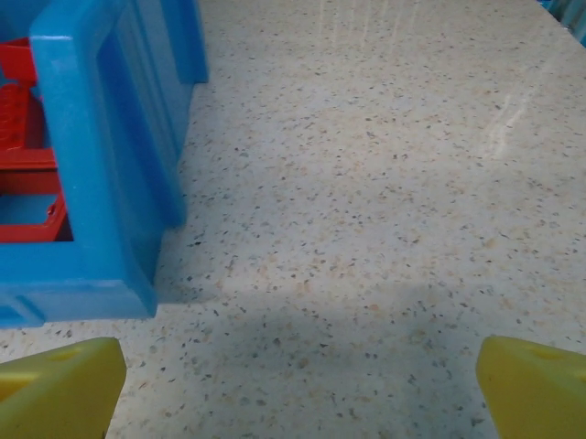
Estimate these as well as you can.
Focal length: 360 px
Is pixel [468, 317] nearer to the camera than pixel [66, 246], or the other way round?

Pixel [66, 246].

Which is closest to the camera between pixel [282, 37] and pixel [424, 244]?

Pixel [424, 244], I think.

Pixel [320, 163] is it farther from camera than pixel [161, 15]? Yes or no?

Yes

How far off is pixel [10, 203] from whoever took this picture?

It's 0.187 metres away.

What distance is there between pixel [468, 317] and pixel [161, 15]?

About 0.209 metres.

Pixel [424, 244] is how far from pixel [282, 37]?

Best guess: 0.236 metres.

Not the pixel distance, the real one: how far is pixel [66, 246] from pixel [10, 203]?

About 0.109 metres, straight-line.

